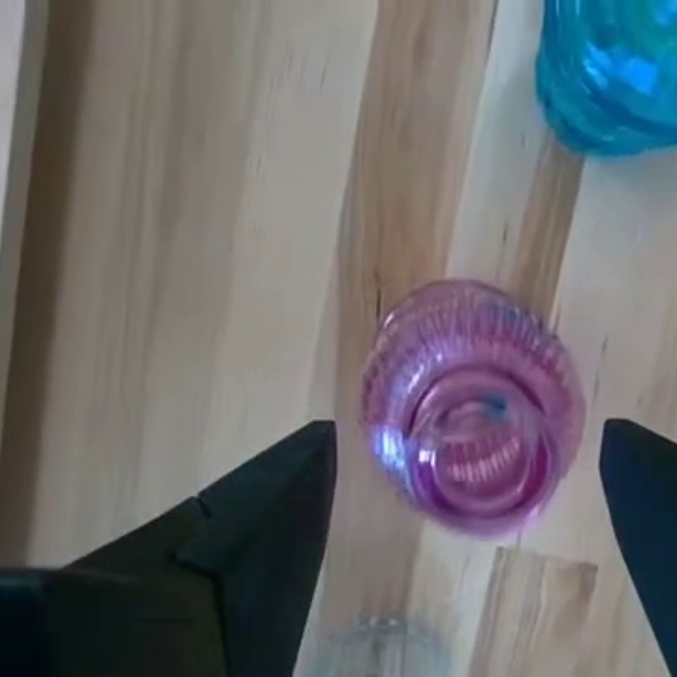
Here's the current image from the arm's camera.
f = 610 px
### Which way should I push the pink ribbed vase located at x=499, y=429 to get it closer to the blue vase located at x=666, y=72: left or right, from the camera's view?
right

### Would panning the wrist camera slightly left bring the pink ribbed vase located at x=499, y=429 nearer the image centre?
no

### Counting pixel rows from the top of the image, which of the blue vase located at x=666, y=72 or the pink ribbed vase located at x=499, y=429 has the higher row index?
the pink ribbed vase

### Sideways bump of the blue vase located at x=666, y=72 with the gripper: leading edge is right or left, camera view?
right

